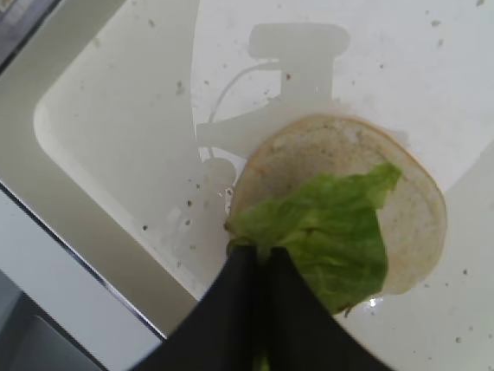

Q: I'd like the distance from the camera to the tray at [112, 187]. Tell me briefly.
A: Estimated at 19.9 cm.
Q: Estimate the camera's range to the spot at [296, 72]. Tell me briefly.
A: Maybe 17.1 cm.
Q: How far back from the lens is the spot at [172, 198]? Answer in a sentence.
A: The depth is 19.6 cm.
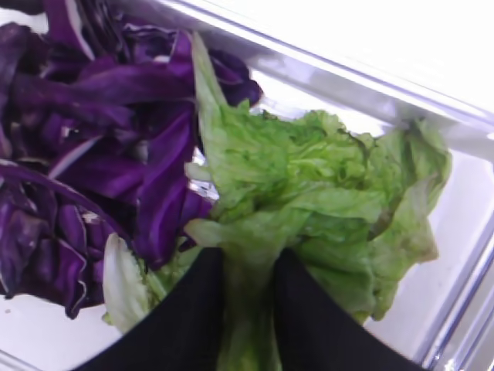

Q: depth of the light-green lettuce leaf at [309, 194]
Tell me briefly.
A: Around 12.7 cm.
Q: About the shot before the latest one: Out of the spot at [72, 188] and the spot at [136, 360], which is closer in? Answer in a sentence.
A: It looks like the spot at [72, 188] is nearer.
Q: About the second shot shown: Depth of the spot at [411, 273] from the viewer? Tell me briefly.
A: Depth: 15.5 cm.
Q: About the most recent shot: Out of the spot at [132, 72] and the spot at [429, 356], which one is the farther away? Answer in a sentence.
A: The spot at [429, 356] is the more distant one.
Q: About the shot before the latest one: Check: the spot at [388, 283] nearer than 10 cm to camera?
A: no
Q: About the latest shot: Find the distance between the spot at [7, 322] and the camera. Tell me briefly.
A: Roughly 18.3 cm.
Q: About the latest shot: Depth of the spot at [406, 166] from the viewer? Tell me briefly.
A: Estimated at 13.7 cm.
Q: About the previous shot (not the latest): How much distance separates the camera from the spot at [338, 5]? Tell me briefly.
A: Maybe 16.1 cm.
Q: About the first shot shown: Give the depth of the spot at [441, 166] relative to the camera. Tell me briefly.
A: 17.5 cm from the camera.
